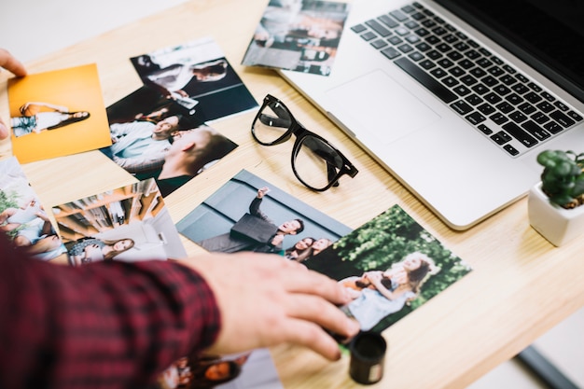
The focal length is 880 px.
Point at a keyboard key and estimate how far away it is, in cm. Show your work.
Pixel: (425, 79)
Edge pixels: (397, 59), (453, 100)
Size in the image = √((453 − 397)² + (100 − 59)²) = 69 px
Physical size ≈ 7.5 cm
Distance = focal length × physical size / size in the image = 880 × 7.5 / 69 = 95.7 cm
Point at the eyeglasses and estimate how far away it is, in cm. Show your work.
Pixel: (305, 146)
Edge pixels: (259, 110), (338, 179)
Size in the image = √((338 − 259)² + (179 − 110)²) = 105 px
Physical size ≈ 10.7 cm
Distance = focal length × physical size / size in the image = 880 × 10.7 / 105 = 89.7 cm
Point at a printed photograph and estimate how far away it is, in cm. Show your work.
Pixel: (258, 222)
Edge pixels: (180, 220), (348, 231)
Size in the image = √((348 − 180)² + (231 − 220)²) = 168 px
Physical size ≈ 16.1 cm
Distance = focal length × physical size / size in the image = 880 × 16.1 / 168 = 84.3 cm
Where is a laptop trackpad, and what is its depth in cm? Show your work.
Pixel: (380, 107)
Edge pixels: (326, 93), (438, 119)
Size in the image = √((438 − 326)² + (119 − 93)²) = 115 px
Physical size ≈ 12.0 cm
Distance = focal length × physical size / size in the image = 880 × 12.0 / 115 = 91.8 cm
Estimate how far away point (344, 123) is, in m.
0.916
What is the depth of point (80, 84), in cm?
100.7
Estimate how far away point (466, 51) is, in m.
0.977
